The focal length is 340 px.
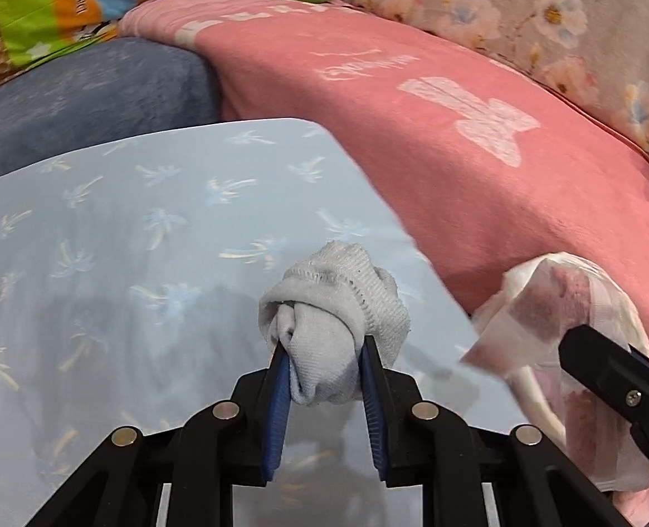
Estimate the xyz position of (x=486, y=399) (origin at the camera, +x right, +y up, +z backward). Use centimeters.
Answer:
(12.4, -10.6, -22.9)

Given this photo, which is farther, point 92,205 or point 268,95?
point 268,95

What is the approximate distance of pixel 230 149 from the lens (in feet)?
1.200

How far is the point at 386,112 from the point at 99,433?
0.463 meters

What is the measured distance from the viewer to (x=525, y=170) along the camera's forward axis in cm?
39.0

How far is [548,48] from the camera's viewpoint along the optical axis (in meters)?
0.652

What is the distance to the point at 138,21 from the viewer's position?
63.0 cm

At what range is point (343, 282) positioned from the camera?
4.94 inches

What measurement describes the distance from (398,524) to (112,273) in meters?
0.280

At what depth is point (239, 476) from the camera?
6.7 cm

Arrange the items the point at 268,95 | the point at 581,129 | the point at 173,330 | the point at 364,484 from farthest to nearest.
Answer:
the point at 581,129 → the point at 268,95 → the point at 173,330 → the point at 364,484

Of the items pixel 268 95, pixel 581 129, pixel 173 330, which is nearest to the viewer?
pixel 173 330

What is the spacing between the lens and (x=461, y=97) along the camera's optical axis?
50.1 centimetres

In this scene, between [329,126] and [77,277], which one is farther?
[329,126]

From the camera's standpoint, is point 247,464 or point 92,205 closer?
point 247,464

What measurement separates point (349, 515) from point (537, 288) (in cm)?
16.8

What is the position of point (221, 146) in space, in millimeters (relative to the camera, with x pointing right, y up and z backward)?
(-120, 136, -369)

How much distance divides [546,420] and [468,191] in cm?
28.9

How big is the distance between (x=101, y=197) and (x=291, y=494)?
1.024 ft

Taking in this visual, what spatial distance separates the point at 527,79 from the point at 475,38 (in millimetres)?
202

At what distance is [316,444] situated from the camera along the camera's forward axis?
0.641ft

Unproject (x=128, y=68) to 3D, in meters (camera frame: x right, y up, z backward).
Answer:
(-0.395, 0.391, -0.524)

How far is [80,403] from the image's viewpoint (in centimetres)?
17.6
